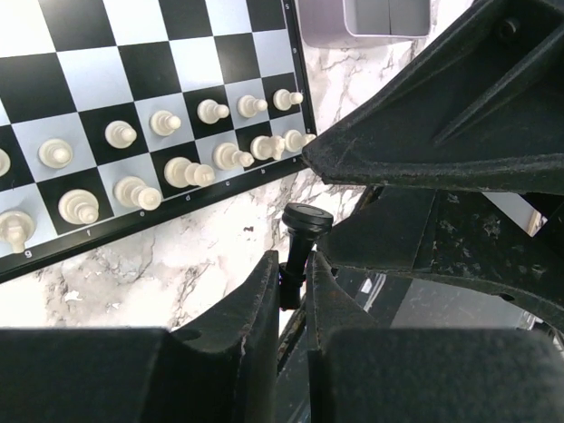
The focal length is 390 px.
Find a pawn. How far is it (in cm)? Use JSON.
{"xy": [252, 105], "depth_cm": 28.5}
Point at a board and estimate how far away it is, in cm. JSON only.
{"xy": [57, 60], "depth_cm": 20.8}
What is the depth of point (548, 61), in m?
0.110
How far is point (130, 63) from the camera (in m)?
0.232
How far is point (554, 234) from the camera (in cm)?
15.6
